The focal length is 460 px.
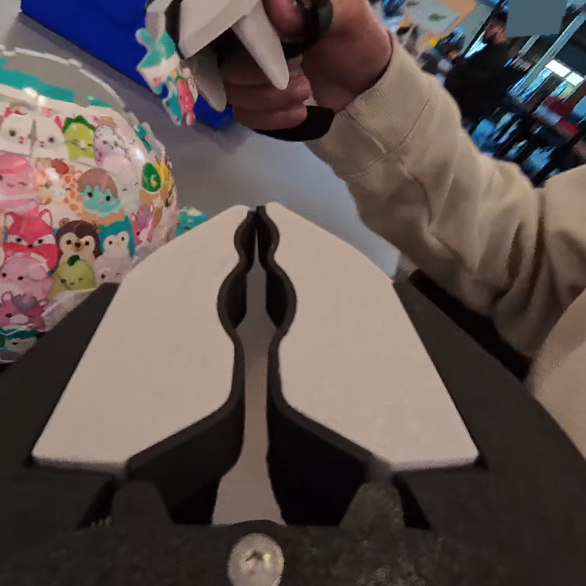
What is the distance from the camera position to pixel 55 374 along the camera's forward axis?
0.244 ft

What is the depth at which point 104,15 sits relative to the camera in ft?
1.51

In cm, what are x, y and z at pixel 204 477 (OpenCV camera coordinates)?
(-1.4, 2.8, 7.5)

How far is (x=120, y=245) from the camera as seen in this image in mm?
158

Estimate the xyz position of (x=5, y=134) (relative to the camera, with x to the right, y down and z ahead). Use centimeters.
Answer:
(-8.7, -4.8, 12.8)

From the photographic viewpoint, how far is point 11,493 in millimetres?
60

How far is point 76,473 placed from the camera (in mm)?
63

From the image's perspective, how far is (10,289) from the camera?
0.458ft

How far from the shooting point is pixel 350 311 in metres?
0.09

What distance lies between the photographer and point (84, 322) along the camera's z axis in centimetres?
8.3

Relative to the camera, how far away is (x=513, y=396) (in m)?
0.08
